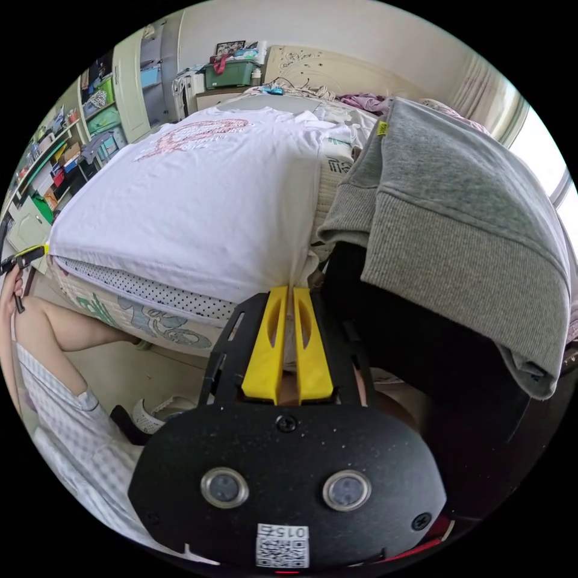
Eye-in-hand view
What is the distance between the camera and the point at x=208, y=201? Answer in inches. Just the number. 7.7
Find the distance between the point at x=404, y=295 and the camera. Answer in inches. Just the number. 4.0
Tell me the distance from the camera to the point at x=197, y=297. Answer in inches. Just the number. 7.3
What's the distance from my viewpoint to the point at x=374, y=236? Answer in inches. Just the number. 4.3
